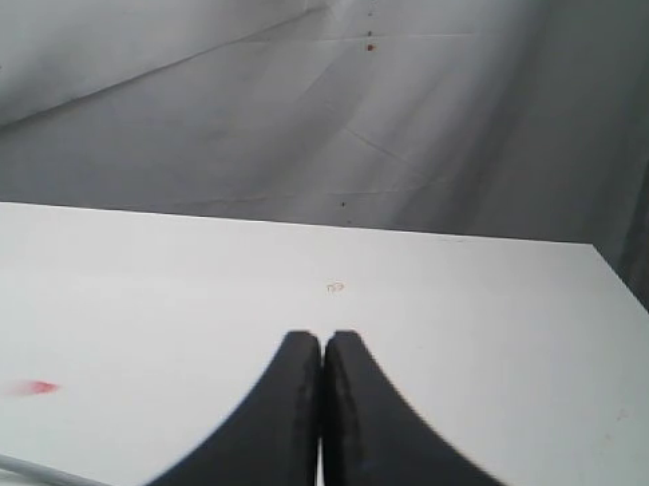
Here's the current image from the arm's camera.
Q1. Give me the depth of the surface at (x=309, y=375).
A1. 98 millimetres

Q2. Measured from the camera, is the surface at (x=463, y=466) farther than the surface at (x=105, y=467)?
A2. no

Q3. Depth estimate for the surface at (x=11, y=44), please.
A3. 872 millimetres

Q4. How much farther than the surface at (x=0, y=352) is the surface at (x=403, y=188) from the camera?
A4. 532 millimetres

